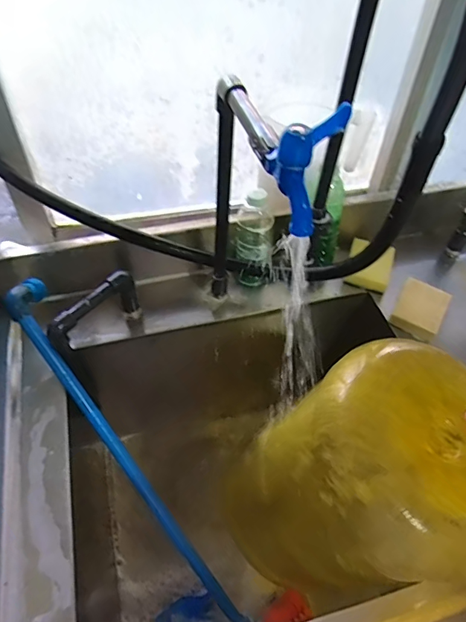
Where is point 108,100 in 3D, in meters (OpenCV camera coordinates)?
(-0.191, -0.324, 0.689)

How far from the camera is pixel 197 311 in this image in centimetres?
81.0

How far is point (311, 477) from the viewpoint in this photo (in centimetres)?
48.6

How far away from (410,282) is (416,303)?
0.048 meters

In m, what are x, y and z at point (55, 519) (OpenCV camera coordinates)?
(-0.213, 0.250, 0.538)

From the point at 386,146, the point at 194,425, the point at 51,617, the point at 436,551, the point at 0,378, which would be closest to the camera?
the point at 436,551

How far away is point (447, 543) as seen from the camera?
418 millimetres

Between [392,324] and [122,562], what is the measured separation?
2.098ft

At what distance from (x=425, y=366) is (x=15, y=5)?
2.233 ft

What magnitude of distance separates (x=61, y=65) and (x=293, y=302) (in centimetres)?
49.4

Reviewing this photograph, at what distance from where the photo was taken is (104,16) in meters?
0.609

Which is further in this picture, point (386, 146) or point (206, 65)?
point (386, 146)

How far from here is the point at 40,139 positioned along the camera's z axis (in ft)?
2.321

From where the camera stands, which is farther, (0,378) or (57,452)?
(0,378)

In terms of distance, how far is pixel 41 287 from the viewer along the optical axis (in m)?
0.668

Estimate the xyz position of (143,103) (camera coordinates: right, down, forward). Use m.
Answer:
(-0.141, -0.327, 0.706)

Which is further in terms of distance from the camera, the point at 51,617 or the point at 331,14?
the point at 331,14

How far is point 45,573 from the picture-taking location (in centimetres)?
50.2

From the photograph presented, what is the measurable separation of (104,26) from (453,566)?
0.763 meters

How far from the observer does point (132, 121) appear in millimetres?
722

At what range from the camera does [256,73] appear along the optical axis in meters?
0.710

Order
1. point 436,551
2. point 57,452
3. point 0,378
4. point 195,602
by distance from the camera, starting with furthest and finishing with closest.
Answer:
point 195,602, point 0,378, point 57,452, point 436,551

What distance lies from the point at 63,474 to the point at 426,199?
0.774m
